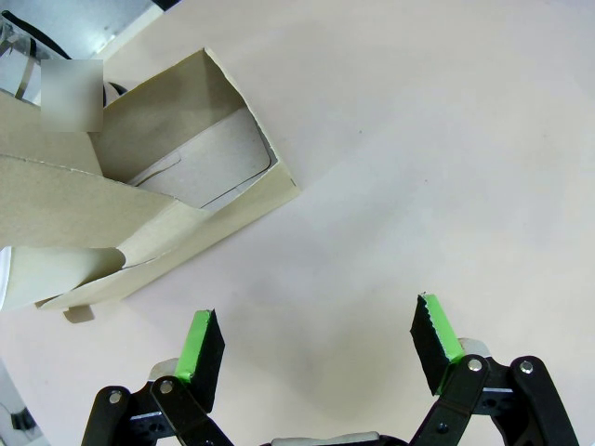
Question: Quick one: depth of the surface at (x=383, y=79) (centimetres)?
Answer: 23.8 centimetres

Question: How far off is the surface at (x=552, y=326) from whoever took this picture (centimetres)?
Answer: 20.8 centimetres

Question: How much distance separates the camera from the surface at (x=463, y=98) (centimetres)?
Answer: 22.9 centimetres

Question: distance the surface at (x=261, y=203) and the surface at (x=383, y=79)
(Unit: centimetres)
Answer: 13.6 centimetres

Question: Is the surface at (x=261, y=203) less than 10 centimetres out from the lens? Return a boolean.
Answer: false

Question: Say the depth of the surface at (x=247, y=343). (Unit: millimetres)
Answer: 241 millimetres

